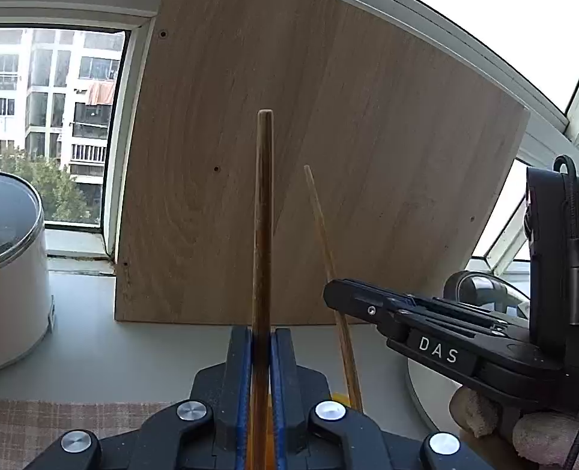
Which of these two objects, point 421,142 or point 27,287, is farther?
point 421,142

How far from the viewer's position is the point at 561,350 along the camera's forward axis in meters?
0.12

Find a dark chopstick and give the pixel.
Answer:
[263, 226]

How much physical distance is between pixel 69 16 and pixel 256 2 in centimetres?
19.1

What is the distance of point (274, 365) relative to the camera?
100mm

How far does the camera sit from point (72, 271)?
44.2cm

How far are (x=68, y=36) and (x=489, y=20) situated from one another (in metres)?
0.64

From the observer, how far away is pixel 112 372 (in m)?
0.35

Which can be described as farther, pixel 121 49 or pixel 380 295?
pixel 121 49

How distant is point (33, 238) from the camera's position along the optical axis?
277mm

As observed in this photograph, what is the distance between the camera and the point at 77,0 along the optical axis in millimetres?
254

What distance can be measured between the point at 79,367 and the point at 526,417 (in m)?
0.40

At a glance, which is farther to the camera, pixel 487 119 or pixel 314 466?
pixel 487 119

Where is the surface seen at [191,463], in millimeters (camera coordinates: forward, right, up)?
(64, -19, -47)

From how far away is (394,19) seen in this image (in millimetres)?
363

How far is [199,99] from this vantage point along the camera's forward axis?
0.33 metres

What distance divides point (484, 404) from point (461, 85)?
404 mm

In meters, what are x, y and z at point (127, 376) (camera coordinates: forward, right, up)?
(0.357, -0.176, -0.155)
